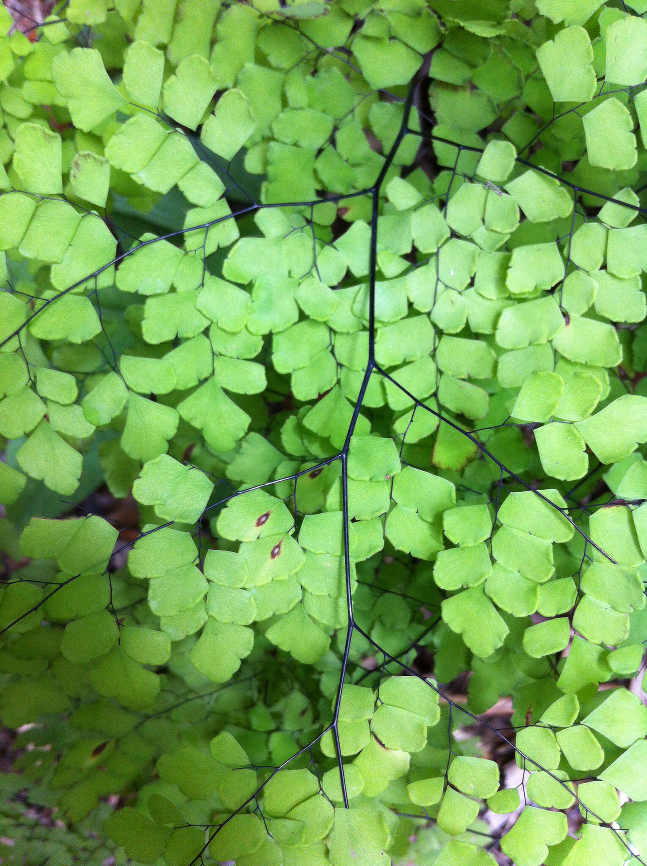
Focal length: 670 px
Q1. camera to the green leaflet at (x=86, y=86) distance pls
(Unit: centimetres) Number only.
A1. 11

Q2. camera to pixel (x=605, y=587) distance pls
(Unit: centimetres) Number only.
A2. 11

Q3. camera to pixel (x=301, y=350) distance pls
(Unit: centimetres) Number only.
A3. 12

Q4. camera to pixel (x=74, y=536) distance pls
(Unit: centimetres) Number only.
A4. 12

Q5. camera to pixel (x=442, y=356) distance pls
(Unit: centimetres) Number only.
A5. 12

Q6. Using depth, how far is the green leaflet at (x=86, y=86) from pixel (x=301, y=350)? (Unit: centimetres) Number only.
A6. 6

